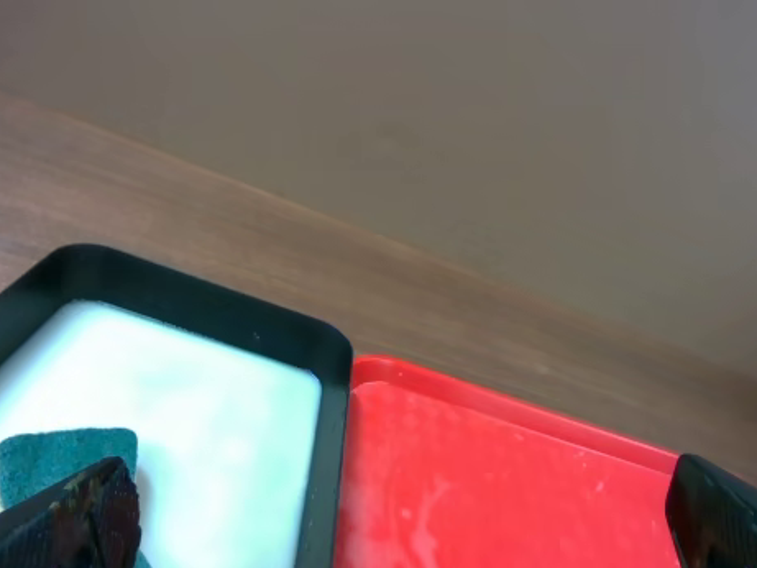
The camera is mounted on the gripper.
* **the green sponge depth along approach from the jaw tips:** 95 millimetres
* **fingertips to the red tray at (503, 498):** Right 66 millimetres, down 202 millimetres, forward 186 millimetres
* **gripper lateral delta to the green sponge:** Left 150 millimetres
